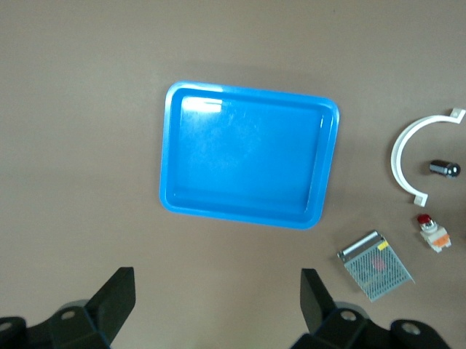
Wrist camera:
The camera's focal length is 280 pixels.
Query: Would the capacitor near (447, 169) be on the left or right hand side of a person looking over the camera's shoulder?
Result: Right.
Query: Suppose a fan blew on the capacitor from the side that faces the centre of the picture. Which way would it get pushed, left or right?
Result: Right.
